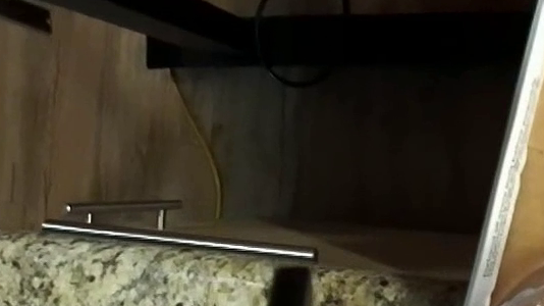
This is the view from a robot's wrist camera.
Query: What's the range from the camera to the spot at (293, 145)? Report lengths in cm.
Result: 132.4 cm
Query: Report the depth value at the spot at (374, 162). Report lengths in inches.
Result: 49.7 in
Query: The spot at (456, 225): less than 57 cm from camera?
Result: No
